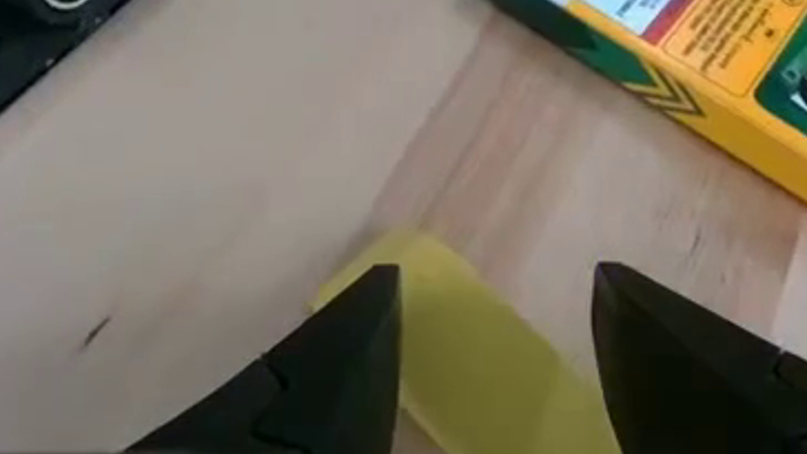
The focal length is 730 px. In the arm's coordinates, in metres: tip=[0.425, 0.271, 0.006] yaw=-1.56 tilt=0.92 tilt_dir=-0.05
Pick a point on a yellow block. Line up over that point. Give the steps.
Yellow block: at (499, 397)
Where the gripper would land: (502, 321)
Gap right in the image ≈ -0.001 m
Gap up in the image ≈ -0.012 m
Image right, in the arm's axes = (cos(yaw), sin(yaw)) = (cos(-1.56), sin(-1.56)) = (0.011, -1.000)
Image up, in the arm's axes = (-sin(yaw), cos(yaw)) = (1.000, 0.011)
Move = gap right × image right + gap up × image up = -0.001 × (0.011, -1.000) + (-0.012) × (1.000, 0.011) = (-0.012, 0.001) m
Goal = tip + move = (0.425, 0.271) + (-0.012, 0.001) = (0.413, 0.272) m
Length of the move = √((-0.012)² + 0.001²) = 0.012 m
Lined up already (within 0.02 m)? 0.012 < 0.02, so yes
